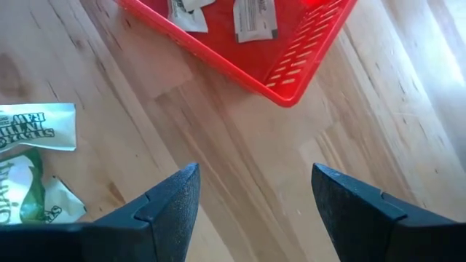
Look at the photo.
Is the packet at (x=38, y=124) within a radius of 100 mm around the gripper fingertips? Answer: No.
How far away along the pointing direction is the red basket at (x=272, y=65) from the gripper fingertips? Use mm. Number only. Answer: 98
Does the red basket at (x=272, y=65) appear on the left or right relative to the tool tip? Answer: right
Teleop question: on the wrist feed, do I drive up or down to aim at the red basket at (x=272, y=65)? Answer: up
